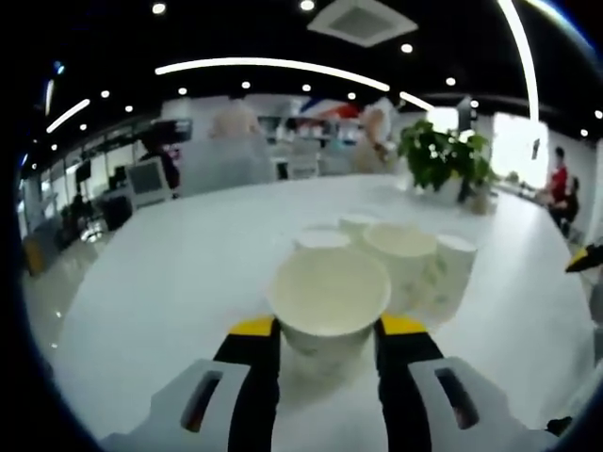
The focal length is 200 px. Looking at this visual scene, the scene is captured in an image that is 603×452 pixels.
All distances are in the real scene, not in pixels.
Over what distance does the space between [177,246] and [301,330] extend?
1.271ft

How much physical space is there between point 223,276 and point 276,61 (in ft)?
12.374

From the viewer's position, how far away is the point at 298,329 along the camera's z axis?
0.279ft

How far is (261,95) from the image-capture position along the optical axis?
3930 millimetres

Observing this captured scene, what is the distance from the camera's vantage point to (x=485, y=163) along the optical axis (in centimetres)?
48.5

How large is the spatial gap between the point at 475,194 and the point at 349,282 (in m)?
0.700

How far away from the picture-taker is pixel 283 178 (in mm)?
2721

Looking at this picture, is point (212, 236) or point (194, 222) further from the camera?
point (194, 222)

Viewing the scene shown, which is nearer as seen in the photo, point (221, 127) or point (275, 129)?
point (221, 127)

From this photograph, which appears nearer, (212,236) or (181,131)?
(212,236)

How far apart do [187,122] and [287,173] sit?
1.692m

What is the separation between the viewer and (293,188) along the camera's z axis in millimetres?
812

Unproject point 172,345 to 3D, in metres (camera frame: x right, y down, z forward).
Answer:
(-0.157, 0.119, 0.141)

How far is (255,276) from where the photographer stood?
267 millimetres

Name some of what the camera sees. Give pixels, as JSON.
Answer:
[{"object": "paper cups", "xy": [330, 299]}]

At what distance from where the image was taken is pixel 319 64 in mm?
2915

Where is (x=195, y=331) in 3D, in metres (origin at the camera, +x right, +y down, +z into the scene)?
(-0.137, 0.108, 0.165)

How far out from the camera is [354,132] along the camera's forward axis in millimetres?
4950
